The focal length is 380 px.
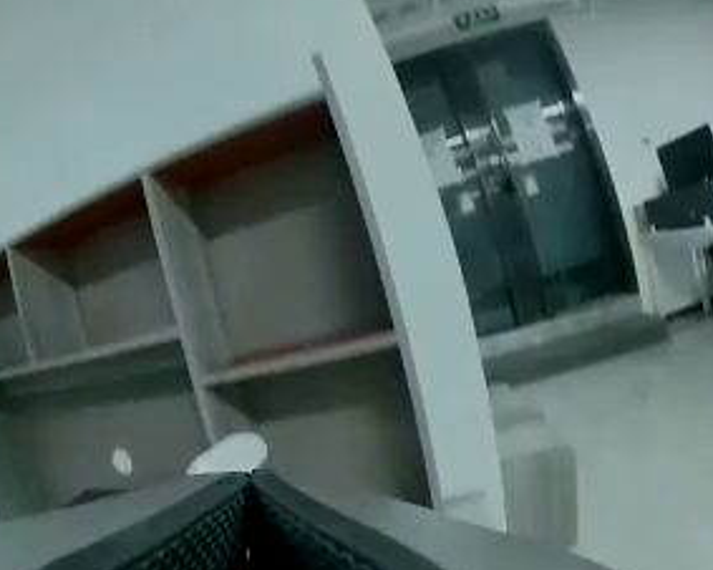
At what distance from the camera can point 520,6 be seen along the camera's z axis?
8.179 ft

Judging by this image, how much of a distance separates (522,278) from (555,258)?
303mm

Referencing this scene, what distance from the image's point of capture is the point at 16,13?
516 millimetres

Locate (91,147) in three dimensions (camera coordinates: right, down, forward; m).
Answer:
(-0.422, -0.237, 0.508)

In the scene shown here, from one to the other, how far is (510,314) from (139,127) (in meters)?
2.96

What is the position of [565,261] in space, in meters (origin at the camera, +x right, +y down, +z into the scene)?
(1.627, -0.190, 2.929)

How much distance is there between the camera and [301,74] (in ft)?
1.62

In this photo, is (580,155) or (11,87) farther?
(580,155)

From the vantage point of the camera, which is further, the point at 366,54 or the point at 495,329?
the point at 495,329

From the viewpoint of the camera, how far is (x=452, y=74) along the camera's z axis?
9.269ft

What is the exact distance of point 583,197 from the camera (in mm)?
2863

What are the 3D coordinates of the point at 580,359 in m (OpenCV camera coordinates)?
(1.810, 0.565, 2.960)

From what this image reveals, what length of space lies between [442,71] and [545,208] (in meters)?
1.29

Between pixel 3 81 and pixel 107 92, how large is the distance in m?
0.33

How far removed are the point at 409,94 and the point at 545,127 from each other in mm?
1066

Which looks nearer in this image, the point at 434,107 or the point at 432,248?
the point at 432,248

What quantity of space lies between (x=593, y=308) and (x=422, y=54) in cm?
235.7

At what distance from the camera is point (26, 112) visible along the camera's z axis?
51.2 cm

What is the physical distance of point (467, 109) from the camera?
285.1 cm

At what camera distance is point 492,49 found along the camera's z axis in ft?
9.11

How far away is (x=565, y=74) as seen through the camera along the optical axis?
2.75 meters
